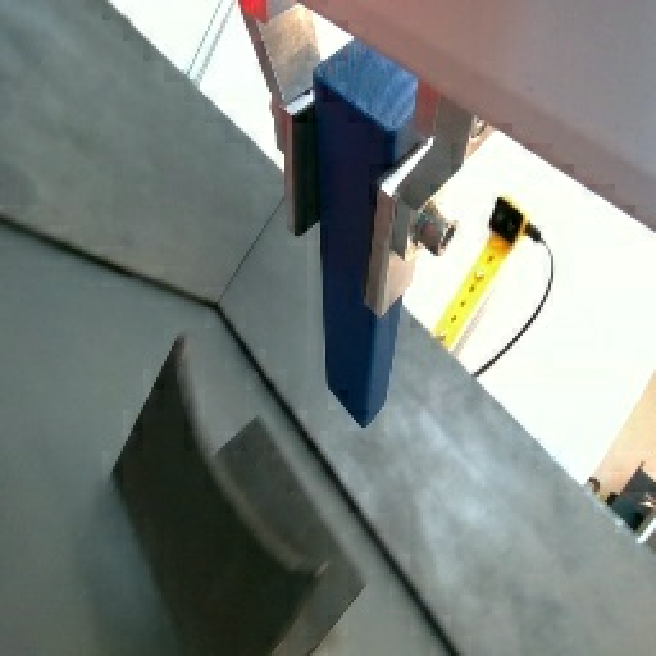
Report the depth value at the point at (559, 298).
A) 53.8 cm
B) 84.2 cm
A)
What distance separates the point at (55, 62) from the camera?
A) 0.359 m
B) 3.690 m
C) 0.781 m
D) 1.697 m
A)
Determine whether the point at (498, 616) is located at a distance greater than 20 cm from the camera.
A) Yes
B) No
A)
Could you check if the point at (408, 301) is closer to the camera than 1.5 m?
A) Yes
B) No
A)
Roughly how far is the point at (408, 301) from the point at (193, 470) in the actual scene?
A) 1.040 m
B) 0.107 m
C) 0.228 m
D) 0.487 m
D)
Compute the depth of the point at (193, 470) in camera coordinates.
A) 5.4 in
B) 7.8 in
B)
